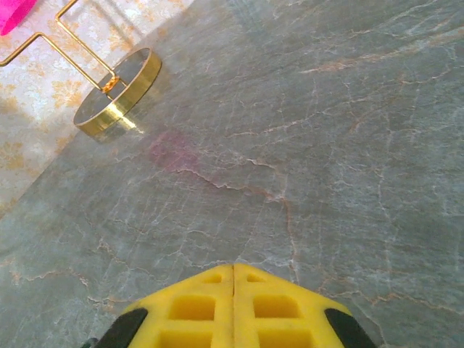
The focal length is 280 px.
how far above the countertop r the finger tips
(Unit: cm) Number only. 3.6
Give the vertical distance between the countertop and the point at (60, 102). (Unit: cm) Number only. 3.2
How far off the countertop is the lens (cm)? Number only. 11.6
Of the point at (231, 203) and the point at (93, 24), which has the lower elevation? point at (231, 203)
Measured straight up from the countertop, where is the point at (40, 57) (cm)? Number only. 9.5
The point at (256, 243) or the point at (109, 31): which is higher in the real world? point at (109, 31)
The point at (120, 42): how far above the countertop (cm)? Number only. 2.8
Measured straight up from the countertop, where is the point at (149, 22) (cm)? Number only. 1.6
